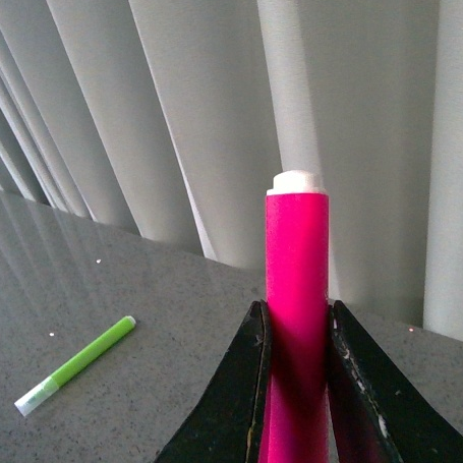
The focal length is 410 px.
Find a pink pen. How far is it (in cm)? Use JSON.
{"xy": [294, 438], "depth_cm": 8.9}
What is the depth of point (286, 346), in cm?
8.9
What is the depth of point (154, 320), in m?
0.460
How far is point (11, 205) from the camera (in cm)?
90.6
